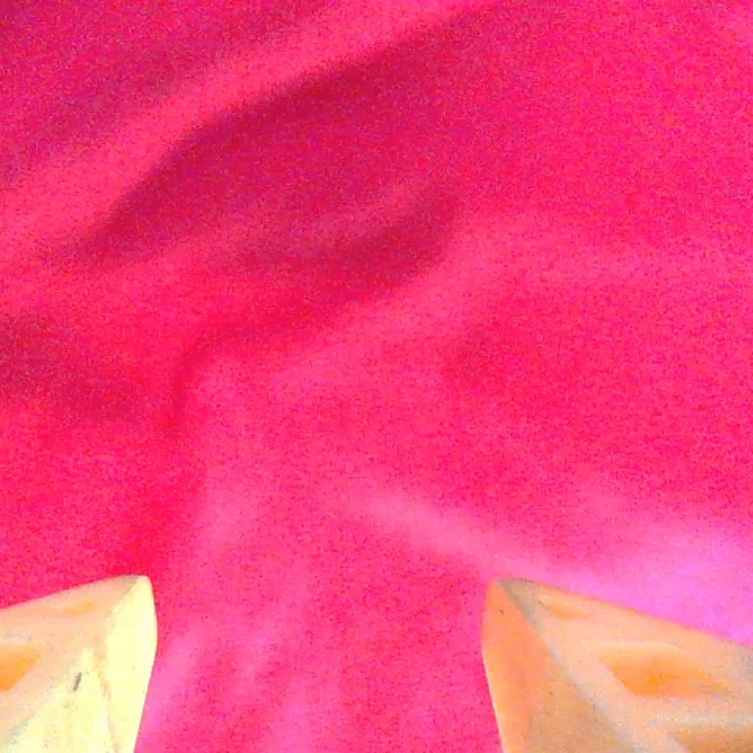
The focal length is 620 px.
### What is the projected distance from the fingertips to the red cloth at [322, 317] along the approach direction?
About 1.4 in

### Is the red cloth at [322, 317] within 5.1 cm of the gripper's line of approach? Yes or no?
Yes

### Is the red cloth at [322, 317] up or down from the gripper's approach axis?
Up

